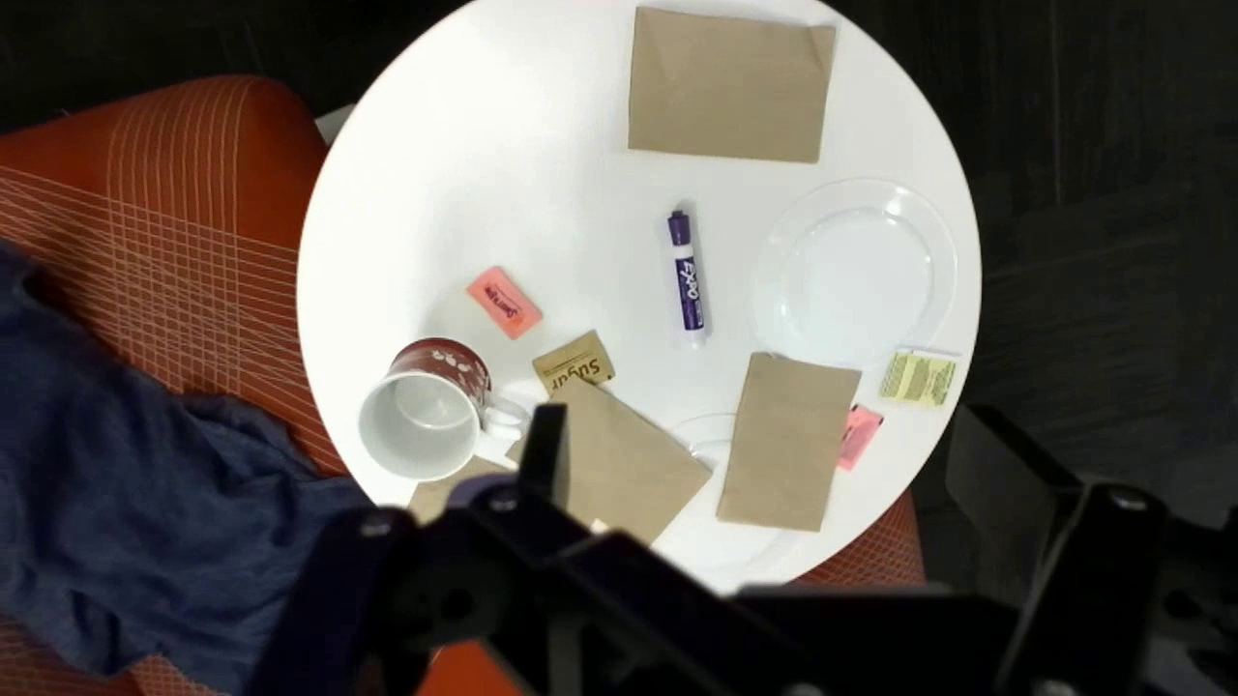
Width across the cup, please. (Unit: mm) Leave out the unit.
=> 128
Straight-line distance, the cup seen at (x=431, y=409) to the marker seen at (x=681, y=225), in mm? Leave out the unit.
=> 277
